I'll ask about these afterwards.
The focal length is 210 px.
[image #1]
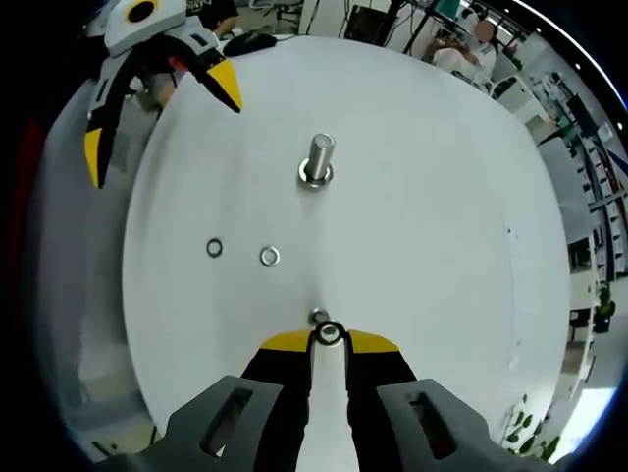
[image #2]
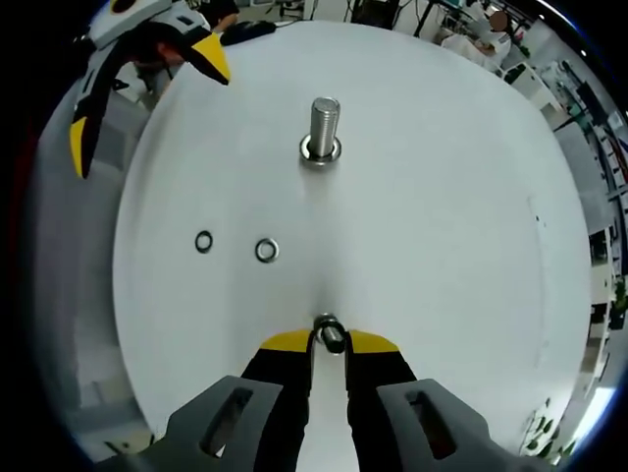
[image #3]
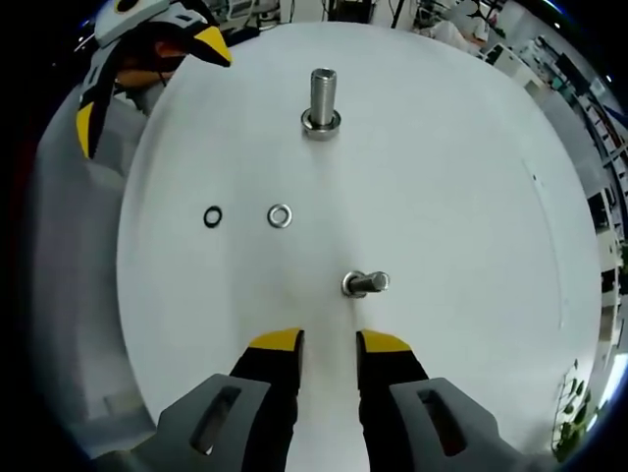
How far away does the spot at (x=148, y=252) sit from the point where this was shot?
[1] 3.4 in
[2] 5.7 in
2

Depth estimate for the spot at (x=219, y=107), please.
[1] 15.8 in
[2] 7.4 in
2

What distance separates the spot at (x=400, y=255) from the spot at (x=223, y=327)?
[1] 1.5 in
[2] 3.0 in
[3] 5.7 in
3

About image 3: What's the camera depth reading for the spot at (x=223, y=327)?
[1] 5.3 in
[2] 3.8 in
1

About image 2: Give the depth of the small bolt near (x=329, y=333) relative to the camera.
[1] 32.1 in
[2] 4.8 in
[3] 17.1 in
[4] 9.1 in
2

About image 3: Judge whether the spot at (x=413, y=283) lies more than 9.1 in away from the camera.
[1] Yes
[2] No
2

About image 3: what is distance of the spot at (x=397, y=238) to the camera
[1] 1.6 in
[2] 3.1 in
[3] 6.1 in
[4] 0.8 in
3

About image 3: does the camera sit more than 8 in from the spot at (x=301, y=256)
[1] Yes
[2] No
2

